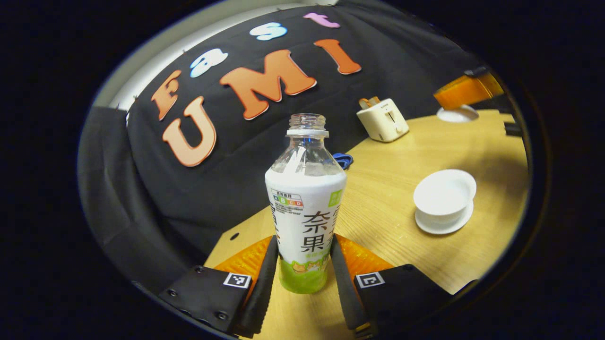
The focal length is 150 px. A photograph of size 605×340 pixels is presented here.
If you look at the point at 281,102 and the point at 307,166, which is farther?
the point at 281,102

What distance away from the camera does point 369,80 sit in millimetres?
514

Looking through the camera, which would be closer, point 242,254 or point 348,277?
point 348,277

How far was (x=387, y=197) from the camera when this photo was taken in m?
0.251

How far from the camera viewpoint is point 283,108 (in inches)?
21.14

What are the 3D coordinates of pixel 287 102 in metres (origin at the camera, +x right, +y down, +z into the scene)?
(-0.055, -0.310, 0.531)

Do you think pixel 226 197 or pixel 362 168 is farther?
pixel 226 197

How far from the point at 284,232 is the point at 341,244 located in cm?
5.6

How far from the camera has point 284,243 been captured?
0.108 meters

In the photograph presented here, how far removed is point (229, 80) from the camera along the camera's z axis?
0.475m

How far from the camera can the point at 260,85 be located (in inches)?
19.29

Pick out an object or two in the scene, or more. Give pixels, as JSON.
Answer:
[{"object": "open white teacup", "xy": [445, 191]}, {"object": "uncapped water bottle", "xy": [306, 208]}]

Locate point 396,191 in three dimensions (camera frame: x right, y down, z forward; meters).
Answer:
(0.181, 0.041, 0.246)

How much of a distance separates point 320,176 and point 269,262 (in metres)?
0.083

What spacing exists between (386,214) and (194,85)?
936mm

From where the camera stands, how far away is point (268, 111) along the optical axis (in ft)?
1.725

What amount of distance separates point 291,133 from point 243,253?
113mm

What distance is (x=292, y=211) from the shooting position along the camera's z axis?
9.2 cm
